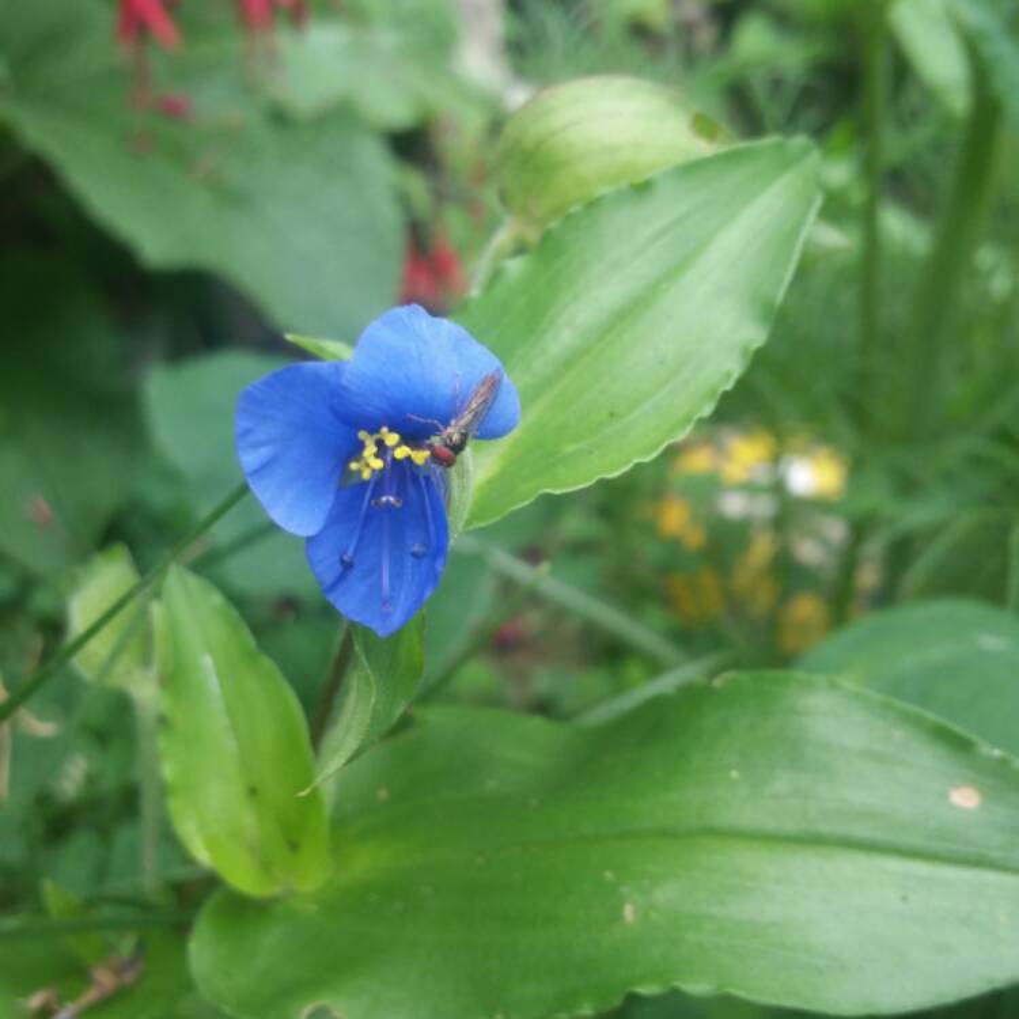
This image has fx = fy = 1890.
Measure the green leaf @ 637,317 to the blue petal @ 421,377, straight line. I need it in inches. Roughly 1.2 inches.
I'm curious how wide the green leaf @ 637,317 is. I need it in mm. Roughly 24 millimeters.
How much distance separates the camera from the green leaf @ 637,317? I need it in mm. Roughly 188 millimeters.
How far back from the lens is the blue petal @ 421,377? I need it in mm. Roughly 165 millimeters.
